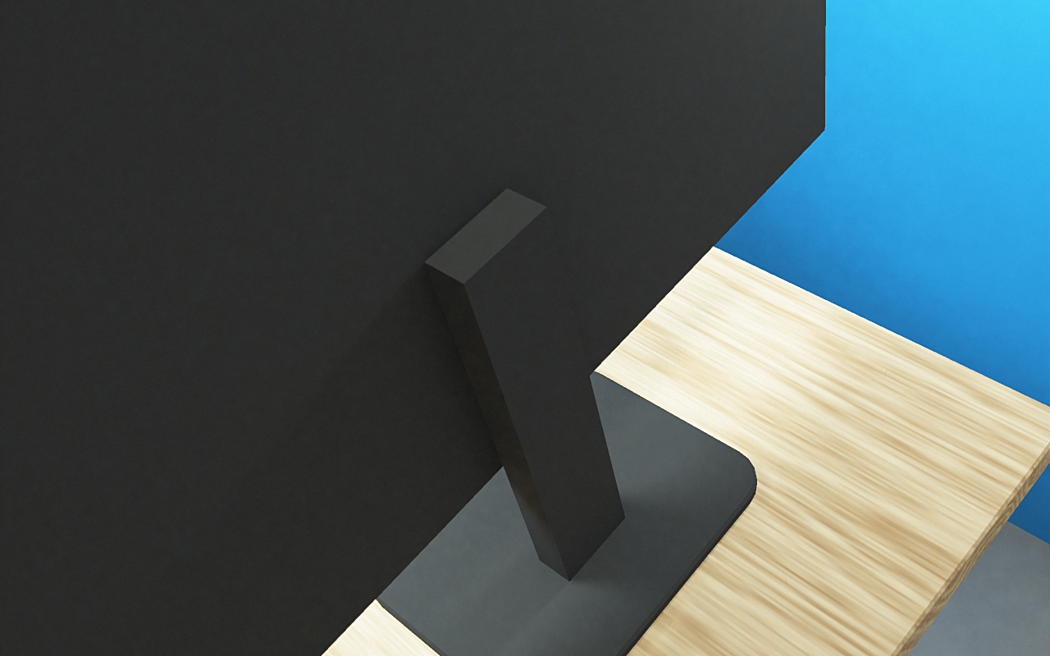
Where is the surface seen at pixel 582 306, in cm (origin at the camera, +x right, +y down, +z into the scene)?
(3.2, -1.2, 59.1)

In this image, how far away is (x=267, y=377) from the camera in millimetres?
436

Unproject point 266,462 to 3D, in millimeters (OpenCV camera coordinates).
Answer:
(-110, 57, 456)

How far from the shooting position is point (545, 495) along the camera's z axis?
59.4 centimetres

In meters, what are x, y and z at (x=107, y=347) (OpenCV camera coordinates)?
(-0.145, 0.007, 0.373)

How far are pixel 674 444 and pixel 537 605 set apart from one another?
5.54 inches

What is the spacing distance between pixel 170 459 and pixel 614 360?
41.8 centimetres

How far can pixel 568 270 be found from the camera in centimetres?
56.6

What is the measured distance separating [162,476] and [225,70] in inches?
6.24

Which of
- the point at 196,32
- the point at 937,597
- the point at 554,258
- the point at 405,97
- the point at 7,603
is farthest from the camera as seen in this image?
the point at 937,597

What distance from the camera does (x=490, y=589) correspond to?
0.668m

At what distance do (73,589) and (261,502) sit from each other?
84mm

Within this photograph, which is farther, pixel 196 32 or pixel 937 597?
pixel 937 597

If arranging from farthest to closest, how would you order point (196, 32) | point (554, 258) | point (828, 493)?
point (828, 493)
point (554, 258)
point (196, 32)

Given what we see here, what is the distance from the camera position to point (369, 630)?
678 mm

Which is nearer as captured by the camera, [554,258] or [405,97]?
[405,97]

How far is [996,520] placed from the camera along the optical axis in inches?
25.36

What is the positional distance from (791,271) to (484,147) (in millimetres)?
967

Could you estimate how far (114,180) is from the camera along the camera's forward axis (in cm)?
34.9

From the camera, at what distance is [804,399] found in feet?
2.380

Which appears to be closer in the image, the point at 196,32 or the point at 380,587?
the point at 196,32

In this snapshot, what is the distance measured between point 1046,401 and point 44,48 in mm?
1150

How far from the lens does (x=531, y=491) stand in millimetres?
591
